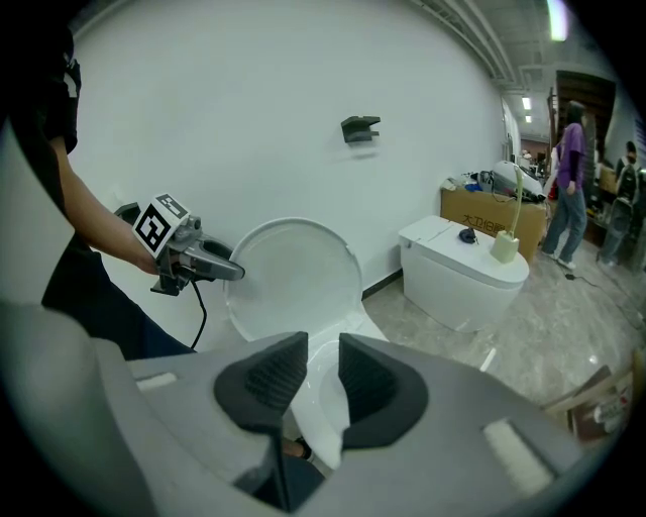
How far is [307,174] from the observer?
63.4 centimetres

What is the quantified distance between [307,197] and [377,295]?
0.886 metres

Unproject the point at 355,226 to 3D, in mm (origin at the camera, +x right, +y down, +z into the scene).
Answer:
(178, -170, 846)

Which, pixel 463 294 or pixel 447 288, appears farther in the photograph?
pixel 447 288

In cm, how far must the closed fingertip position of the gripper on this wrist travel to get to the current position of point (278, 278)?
21.0

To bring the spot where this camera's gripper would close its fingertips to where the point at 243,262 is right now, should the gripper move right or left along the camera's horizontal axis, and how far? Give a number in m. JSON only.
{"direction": "left", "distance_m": 0.136}

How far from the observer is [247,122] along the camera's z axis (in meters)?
0.451

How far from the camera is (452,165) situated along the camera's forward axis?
3.333ft

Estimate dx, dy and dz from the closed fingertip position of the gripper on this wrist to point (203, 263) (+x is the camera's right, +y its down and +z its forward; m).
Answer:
(-0.180, -0.043, 0.092)

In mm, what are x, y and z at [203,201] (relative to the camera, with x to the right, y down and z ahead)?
(-491, -224, 503)

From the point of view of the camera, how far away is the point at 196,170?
44.5 cm

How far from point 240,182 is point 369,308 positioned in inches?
42.68

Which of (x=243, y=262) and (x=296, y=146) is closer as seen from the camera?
(x=243, y=262)

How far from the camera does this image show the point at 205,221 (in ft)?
1.751

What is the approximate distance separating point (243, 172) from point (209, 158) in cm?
15.3

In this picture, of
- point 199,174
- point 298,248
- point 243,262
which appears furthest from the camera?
point 199,174

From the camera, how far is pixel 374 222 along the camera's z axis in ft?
2.930

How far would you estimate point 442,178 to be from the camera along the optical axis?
101.2 centimetres

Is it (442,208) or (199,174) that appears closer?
(199,174)

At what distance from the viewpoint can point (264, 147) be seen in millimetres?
521

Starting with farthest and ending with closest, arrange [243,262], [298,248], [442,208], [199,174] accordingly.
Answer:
[442,208]
[199,174]
[298,248]
[243,262]

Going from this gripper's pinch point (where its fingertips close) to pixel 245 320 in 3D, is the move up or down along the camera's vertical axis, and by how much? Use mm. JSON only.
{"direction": "down", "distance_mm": 81}

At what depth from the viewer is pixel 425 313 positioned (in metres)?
0.877

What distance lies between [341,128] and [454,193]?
1022 mm

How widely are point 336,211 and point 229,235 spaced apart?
523 millimetres

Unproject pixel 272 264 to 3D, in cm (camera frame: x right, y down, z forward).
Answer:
(-9.9, 1.4, 28.0)

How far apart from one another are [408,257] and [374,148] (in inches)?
25.61
